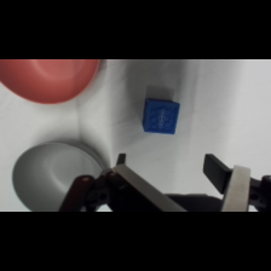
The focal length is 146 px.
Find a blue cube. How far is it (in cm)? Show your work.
Pixel: (161, 115)
Endpoints: (159, 132), (162, 99)
Size in the image = sqrt((162 - 159)^2 + (132 - 99)^2) = 33 px
Physical size ≈ 5.6 cm
Depth = focal length * physical size / size in the image = 146 * 5.6 / 33 = 24.8 cm
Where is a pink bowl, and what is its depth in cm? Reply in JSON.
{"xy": [48, 79], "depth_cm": 26.9}
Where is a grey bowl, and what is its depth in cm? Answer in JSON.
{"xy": [51, 181], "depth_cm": 32.3}
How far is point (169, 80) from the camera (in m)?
0.28
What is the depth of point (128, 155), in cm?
31.7
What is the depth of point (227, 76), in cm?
27.6
